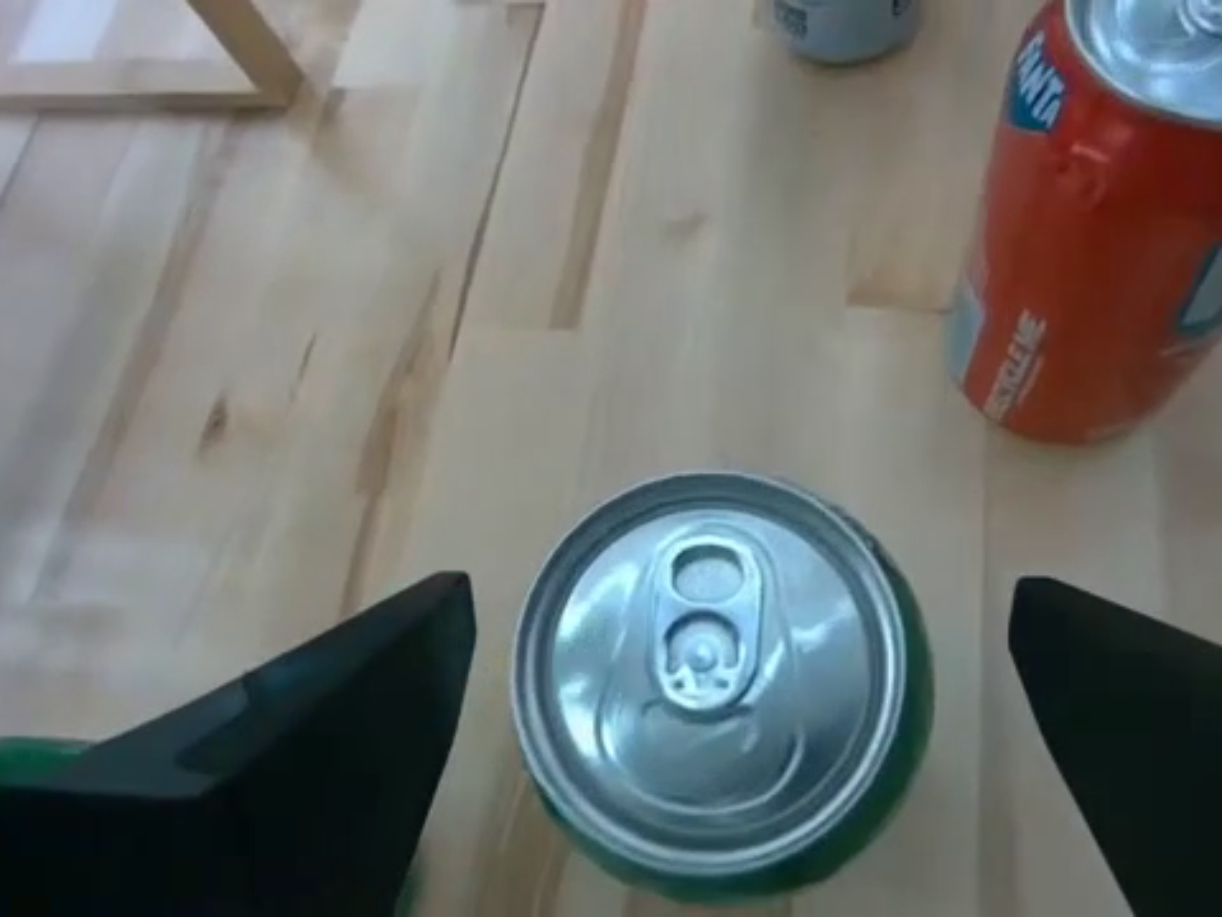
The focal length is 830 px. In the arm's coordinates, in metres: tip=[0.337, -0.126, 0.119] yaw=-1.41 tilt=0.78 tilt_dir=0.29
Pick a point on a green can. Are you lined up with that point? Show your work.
Green can: pixel (714, 676)
Where the gripper would land if it went straight down: (746, 616)
Error right in the picture: about -0.004 m
Error up in the picture: about -0.007 m
Picture right, in the arm's axes = (cos(yaw), sin(yaw)) = (cos(-1.41), sin(-1.41)) = (0.160, -0.987)
Picture up, in the arm's axes = (-sin(yaw), cos(yaw)) = (0.987, 0.160)
Move = error right * picture right + error up * picture up = -0.004 * (0.160, -0.987) + (-0.007) * (0.987, 0.160) = (-0.008, 0.003) m
Goal = tip + move = (0.337, -0.126) + (-0.008, 0.003) = (0.329, -0.123) m
Distance to move = sqrt((-0.008)^2 + 0.003^2) = 0.009 m
Lined up (within 0.02 m)? 0.009 < 0.02, so yes
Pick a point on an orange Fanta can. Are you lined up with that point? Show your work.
Orange Fanta can: pixel (1172, 207)
Where the gripper would land if it went straight down: (746, 616)
Error right in the picture: about 0.076 m
Error up in the picture: about 0.072 m
Picture right, in the arm's axes = (cos(yaw), sin(yaw)) = (cos(-1.41), sin(-1.41)) = (0.160, -0.987)
Picture up, in the arm's axes = (-sin(yaw), cos(yaw)) = (0.987, 0.160)
Move = error right * picture right + error up * picture up = 0.076 * (0.160, -0.987) + 0.072 * (0.987, 0.160) = (0.083, -0.063) m
Goal = tip + move = (0.337, -0.126) + (0.083, -0.063) = (0.420, -0.189) m
Distance to move = sqrt(0.083^2 + (-0.063)^2) = 0.104 m
Lined up (within 0.02 m)? 0.104 >= 0.02, so no
